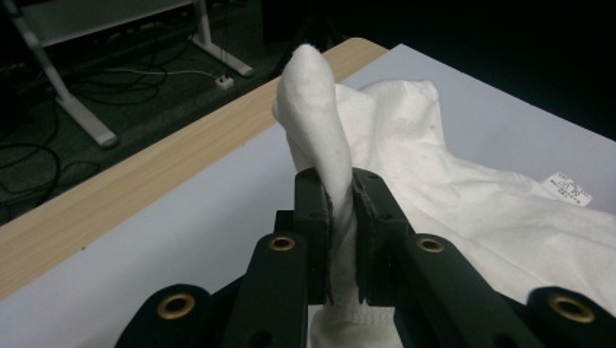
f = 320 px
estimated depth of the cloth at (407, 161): 15cm
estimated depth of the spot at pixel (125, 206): 35cm
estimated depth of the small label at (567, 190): 40cm
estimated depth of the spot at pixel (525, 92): 63cm
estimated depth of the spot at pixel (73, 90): 144cm
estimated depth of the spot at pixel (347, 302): 9cm
